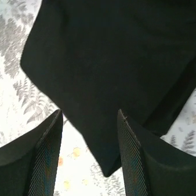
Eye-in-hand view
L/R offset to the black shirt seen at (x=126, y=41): Right 39mm.
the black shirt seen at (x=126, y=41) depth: 251mm.
